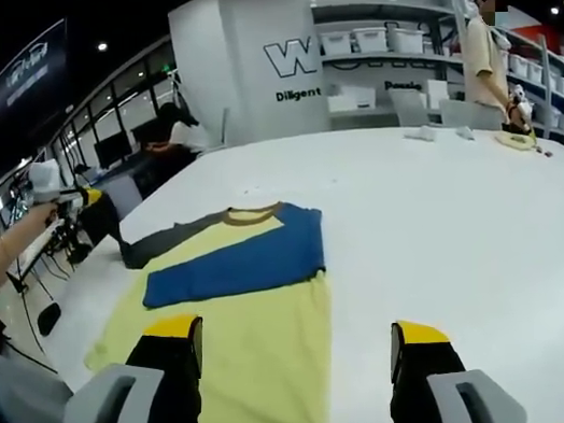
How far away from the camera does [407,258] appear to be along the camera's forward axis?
280mm

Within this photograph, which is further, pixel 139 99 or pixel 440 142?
pixel 139 99

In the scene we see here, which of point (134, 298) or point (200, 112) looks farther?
point (200, 112)

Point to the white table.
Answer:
(475,228)

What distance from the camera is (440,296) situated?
0.694ft

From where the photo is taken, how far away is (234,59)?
2.18 metres

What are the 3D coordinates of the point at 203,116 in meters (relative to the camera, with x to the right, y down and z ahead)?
(-0.924, -1.114, 2.406)

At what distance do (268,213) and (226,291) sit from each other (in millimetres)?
202

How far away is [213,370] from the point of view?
0.20 metres

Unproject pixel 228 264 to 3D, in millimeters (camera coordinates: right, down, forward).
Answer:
(-85, 83, 349)

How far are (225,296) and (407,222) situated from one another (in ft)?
1.03

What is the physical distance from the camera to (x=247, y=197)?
56.6 centimetres

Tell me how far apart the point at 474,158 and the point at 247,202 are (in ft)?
2.32

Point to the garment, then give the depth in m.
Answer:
(248, 325), 0.248 m

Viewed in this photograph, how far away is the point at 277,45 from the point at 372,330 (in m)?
2.85

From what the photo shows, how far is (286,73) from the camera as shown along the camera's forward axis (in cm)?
231.9

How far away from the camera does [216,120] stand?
2.41 m

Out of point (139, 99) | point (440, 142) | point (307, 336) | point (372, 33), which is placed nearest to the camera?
point (307, 336)

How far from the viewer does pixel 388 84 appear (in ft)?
7.07

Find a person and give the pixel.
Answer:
[485, 55]
